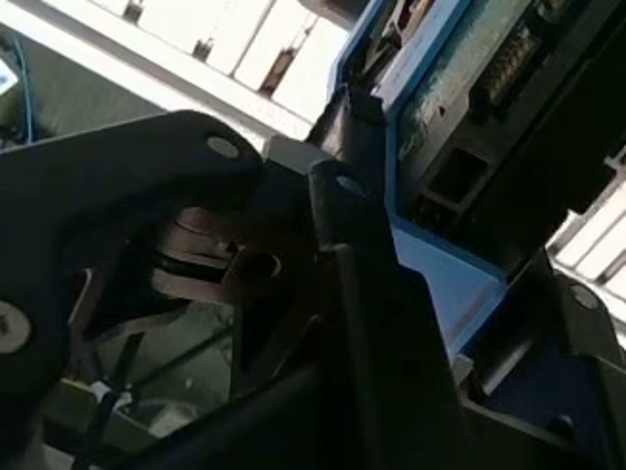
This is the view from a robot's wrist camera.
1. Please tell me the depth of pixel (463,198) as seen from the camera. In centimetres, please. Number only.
12.6
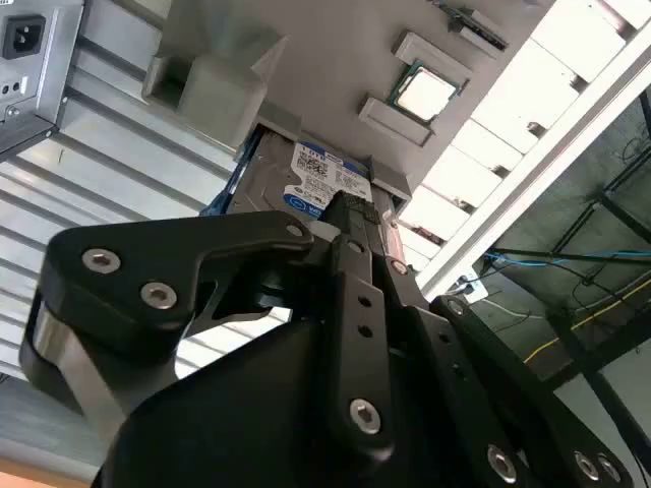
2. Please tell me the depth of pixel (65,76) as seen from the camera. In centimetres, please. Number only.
28.8
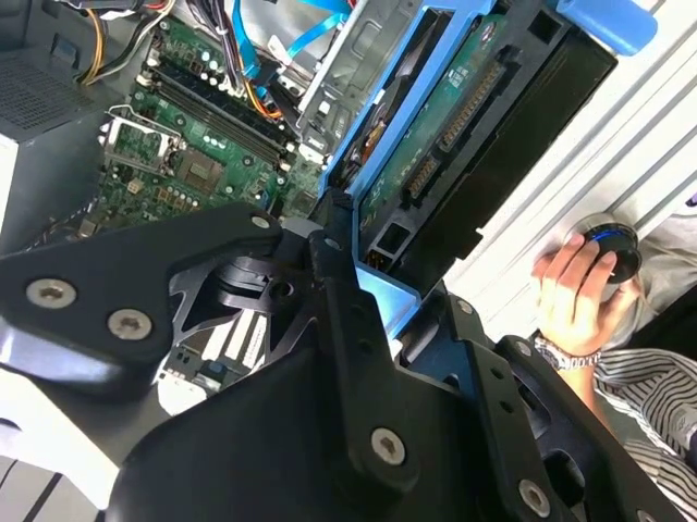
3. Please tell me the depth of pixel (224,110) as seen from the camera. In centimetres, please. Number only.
40.8
